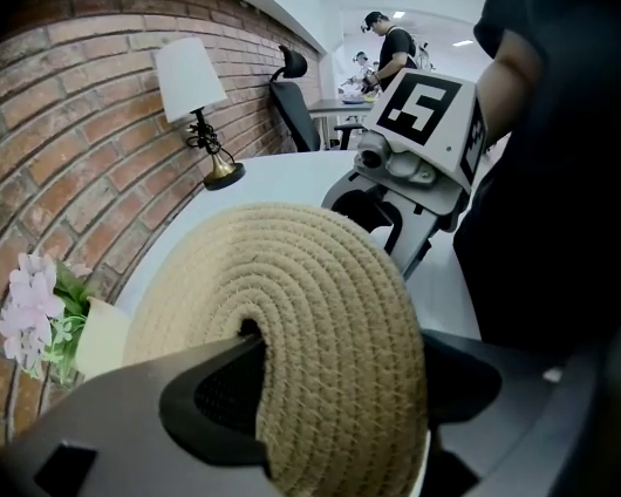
What's the depth to pixel (186, 189)? (in inches) Number only.
17.9
What distance separates the lid @ (295, 299) from pixel (289, 158)? (in inches) Number only.
21.1
What is the depth separation between pixel (307, 348) and pixel (218, 195), the farther of the two? (in inches) Number only.
14.0
Is the lid @ (295, 299) farther from the camera than pixel (232, 168), or is it the other way around?
pixel (232, 168)
Roughly how far is pixel (343, 332) from pixel (186, 189) in the actual scene? (in inches) Number only.
22.4
Of pixel (289, 158) and pixel (343, 332), which lies nearer to the camera?
pixel (343, 332)
Give an estimate of the distance between pixel (307, 348) and pixel (338, 308). (in inches) Number only.
1.1
Give me the range from the camera to pixel (338, 308). (in inches) Number only.
3.8
